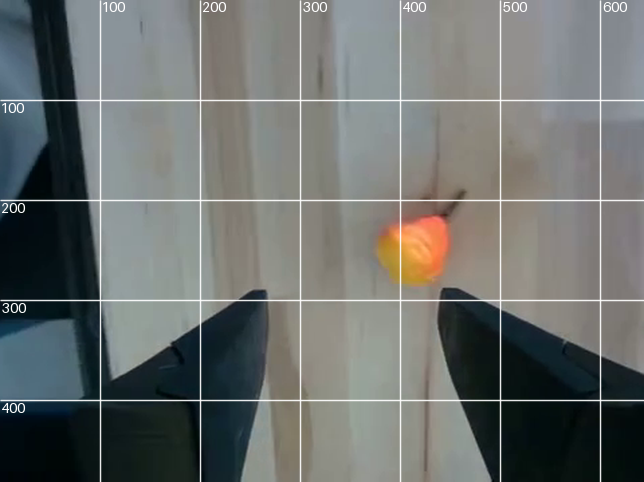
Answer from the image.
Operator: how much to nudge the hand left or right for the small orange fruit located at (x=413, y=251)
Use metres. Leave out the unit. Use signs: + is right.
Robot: +0.029
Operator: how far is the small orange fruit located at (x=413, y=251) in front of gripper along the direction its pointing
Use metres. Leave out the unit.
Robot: 0.074
